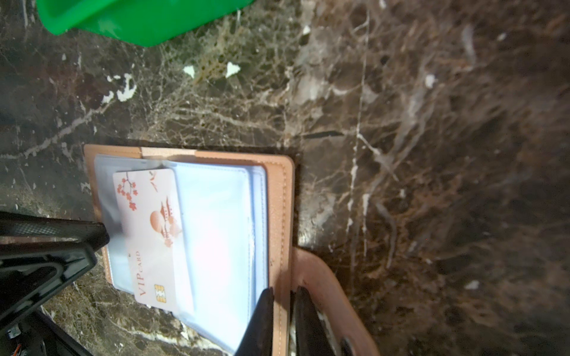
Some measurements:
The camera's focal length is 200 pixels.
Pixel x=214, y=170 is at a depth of 0.098 m.
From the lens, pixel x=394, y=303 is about 0.083 m away.
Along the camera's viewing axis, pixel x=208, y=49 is 0.101 m out.
